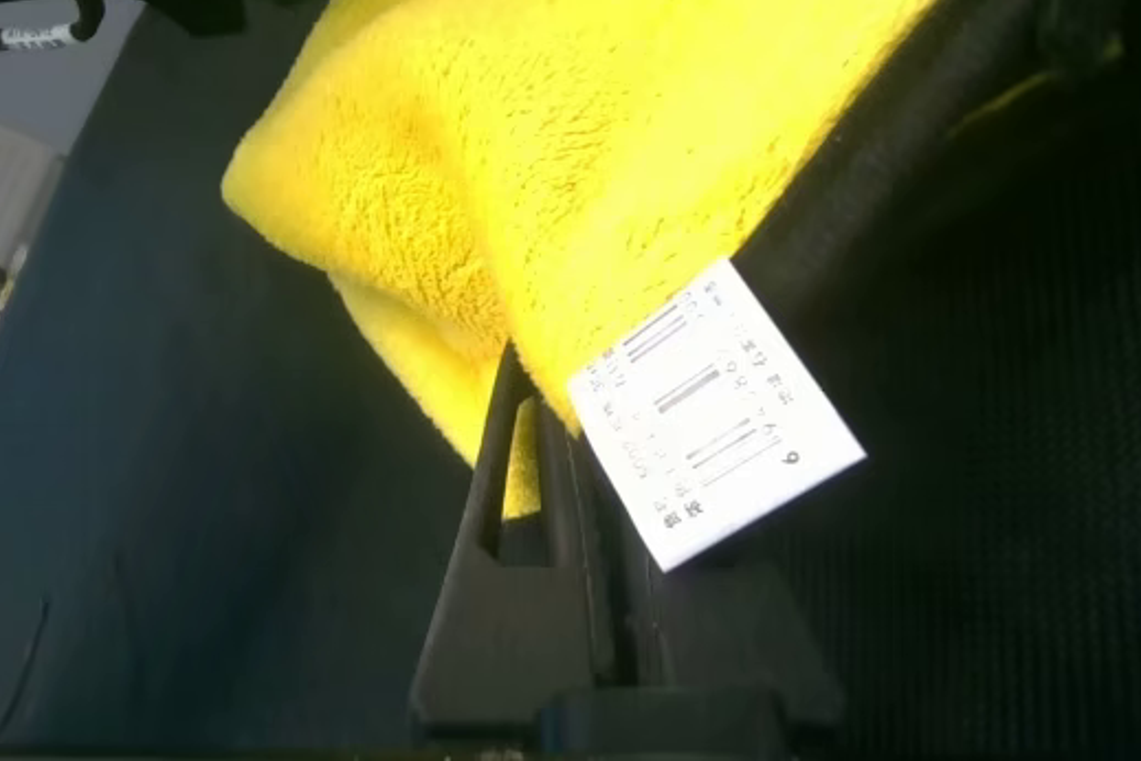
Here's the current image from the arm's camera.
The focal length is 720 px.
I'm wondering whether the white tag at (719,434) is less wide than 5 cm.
Yes
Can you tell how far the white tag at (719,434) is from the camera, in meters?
Approximately 0.080 m
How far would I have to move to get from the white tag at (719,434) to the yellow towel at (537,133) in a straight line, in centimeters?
Approximately 6.8 cm
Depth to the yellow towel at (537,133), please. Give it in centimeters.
Approximately 12.4 cm
